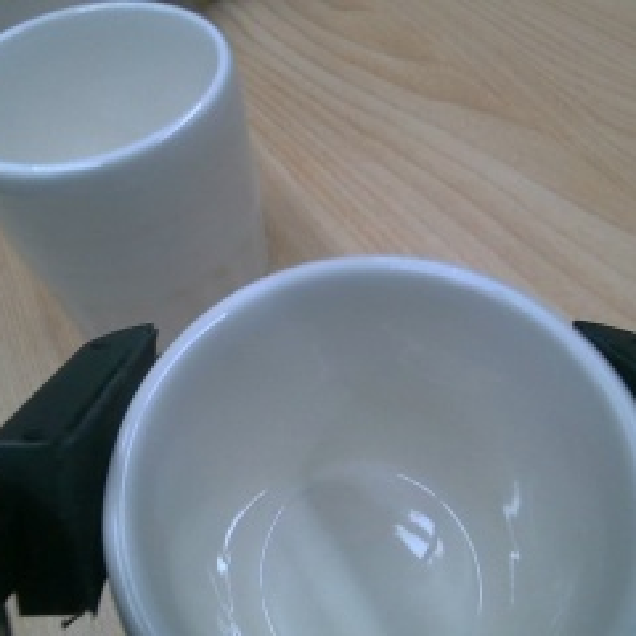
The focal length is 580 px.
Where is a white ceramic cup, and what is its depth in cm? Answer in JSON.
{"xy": [91, 120], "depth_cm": 14.6}
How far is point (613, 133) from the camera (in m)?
0.200
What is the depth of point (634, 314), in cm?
15.6
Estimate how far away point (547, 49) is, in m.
0.232
